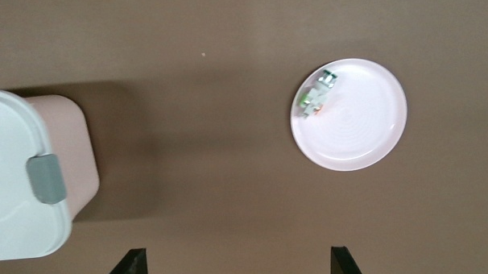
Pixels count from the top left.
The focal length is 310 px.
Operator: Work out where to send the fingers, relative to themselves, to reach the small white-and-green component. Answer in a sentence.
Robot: For the tool tip to get to the small white-and-green component, move it 9.5 cm right, 8.1 cm up and 32.5 cm forward.
